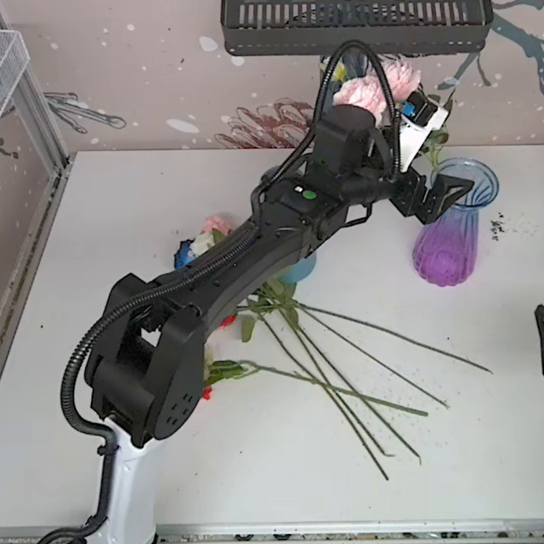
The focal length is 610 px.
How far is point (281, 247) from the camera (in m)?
0.626
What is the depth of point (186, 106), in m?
1.216
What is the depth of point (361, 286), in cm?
104.3
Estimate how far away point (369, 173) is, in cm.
74.1
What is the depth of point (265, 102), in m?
1.216
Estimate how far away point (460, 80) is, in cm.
119.0
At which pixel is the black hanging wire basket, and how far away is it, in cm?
(305, 14), 109.7 cm
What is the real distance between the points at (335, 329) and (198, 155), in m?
0.517
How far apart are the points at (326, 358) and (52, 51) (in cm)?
73.5
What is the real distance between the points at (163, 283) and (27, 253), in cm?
74.4
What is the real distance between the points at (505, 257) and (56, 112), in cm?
91.8
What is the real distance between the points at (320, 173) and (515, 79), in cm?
63.5
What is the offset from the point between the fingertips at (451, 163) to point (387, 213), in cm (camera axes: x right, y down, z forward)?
-9.3, 6.7, -4.2
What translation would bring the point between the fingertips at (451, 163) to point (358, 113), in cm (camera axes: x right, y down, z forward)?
-13.7, -4.9, -13.0
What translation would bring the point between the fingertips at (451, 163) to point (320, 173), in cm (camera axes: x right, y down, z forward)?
-18.1, 1.9, -12.7
